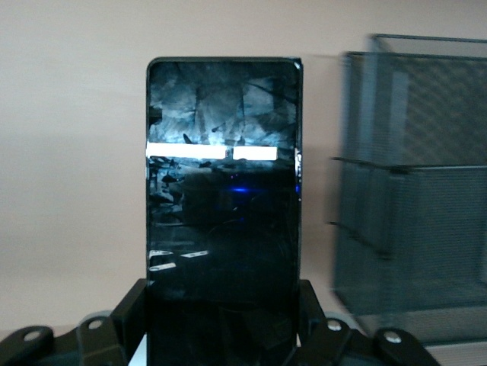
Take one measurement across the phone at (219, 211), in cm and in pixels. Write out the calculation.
Physical size ≈ 6.8 cm
Edges: (147, 211), (300, 211)
Size in pixels = 300 - 147 = 153 px
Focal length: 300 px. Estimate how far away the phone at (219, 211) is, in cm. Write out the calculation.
Depth = focal length * physical size / size in pixels = 300 * 6.8 / 153 = 13.3 cm
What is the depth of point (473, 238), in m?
0.433
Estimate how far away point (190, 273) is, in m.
0.132
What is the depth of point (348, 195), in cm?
36.7
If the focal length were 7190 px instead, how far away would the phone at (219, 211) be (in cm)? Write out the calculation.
Depth = focal length * physical size / size in pixels = 7190 * 6.8 / 153 = 319.6 cm
